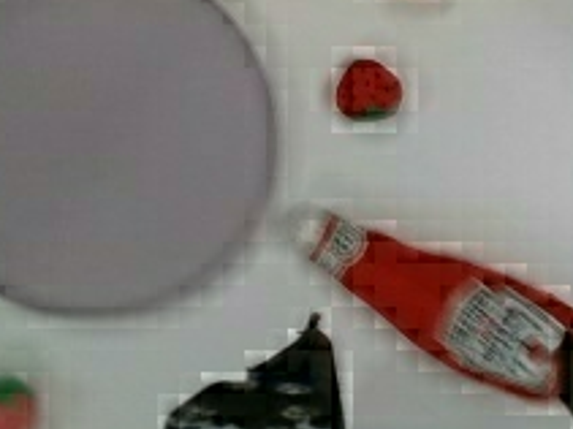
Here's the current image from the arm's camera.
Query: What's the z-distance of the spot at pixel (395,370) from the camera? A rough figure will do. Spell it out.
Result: five hundred eighty-four millimetres
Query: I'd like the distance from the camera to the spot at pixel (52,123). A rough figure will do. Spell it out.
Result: five hundred seventy-four millimetres
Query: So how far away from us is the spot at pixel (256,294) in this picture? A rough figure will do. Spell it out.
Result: five hundred eighty-three millimetres
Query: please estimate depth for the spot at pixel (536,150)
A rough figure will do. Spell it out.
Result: five hundred ninety-four millimetres
